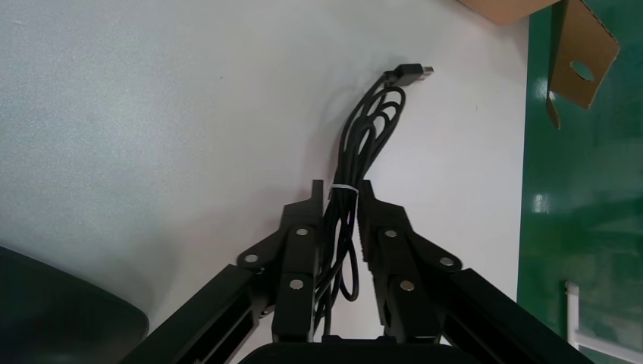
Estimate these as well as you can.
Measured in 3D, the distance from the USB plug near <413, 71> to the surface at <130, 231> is 18 centimeters.
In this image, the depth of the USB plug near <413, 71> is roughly 21 centimeters.
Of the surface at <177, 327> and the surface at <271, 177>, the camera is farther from the surface at <271, 177>.
